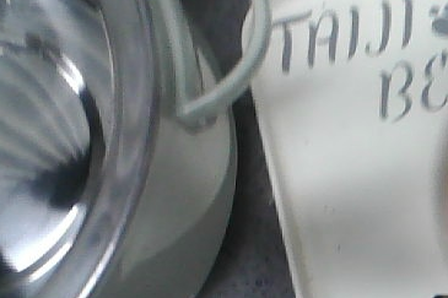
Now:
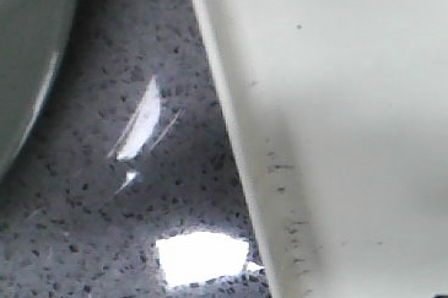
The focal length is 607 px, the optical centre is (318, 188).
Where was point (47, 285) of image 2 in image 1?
out of view
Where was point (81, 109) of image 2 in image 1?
[210, 291]
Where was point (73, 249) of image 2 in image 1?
out of view
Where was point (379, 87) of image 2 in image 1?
[386, 283]
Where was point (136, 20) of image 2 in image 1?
[247, 241]
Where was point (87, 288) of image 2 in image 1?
out of view
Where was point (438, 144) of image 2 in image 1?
out of view
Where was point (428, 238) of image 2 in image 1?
out of view
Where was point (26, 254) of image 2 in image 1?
out of view
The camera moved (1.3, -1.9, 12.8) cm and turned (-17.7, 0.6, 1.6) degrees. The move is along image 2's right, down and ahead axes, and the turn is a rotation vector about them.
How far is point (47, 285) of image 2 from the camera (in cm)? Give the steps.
Same point in image 1: out of view, so can't triangulate
Depth ≈ 19.4 cm
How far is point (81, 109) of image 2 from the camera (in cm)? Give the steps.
Same point in image 1: (210, 291)
Lens distortion: small
Without the rotation = (210, 291) rotated by (17.7, -0.6, -1.6) degrees = (204, 105)
Parallax in x = 204 - 81 = 123 px
Pixels from centre = 204 - 318 = -114 px
Depth = (focal length * move right - pixels from centre * move ahead) / parallax = (607 * 1.3 - (-114) * 12.8) / 123 = (789.1 - (-1459.2)) / 123 = 2248.3 / 123 = 18.3 cm
